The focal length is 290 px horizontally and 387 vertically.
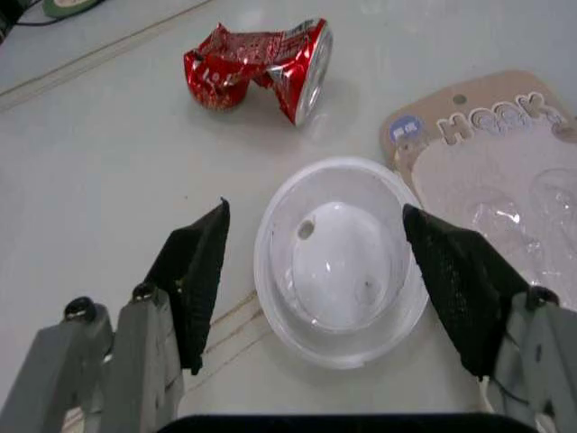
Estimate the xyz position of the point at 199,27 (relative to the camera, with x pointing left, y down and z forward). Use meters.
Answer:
(0.102, -0.168, 0.341)

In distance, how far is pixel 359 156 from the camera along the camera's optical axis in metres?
0.207

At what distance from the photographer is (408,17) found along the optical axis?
259 mm

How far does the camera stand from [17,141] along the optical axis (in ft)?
1.077

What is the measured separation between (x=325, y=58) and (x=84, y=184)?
230 mm

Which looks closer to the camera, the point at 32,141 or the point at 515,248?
the point at 515,248

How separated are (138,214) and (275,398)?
15.7cm

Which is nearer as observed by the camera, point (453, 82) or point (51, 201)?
point (453, 82)

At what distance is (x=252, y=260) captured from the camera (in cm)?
19.1

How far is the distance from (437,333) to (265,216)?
0.110 meters

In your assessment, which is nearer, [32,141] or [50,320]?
[50,320]

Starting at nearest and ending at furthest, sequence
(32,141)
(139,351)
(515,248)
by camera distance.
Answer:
(139,351)
(515,248)
(32,141)

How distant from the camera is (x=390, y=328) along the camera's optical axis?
153 millimetres

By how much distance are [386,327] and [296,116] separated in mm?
120

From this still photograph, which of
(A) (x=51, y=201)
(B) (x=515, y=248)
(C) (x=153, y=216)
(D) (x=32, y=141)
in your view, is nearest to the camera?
(B) (x=515, y=248)

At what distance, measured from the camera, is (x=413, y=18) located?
0.846ft

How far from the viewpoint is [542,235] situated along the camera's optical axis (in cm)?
15.5

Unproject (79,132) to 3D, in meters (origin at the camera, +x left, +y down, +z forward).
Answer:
(0.219, -0.069, 0.306)

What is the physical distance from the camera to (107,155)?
277 millimetres

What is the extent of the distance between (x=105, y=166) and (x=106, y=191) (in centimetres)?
2.6

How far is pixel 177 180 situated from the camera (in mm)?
240

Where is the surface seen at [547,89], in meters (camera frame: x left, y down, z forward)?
(-0.174, -0.065, 0.194)

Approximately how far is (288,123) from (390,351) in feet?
0.493
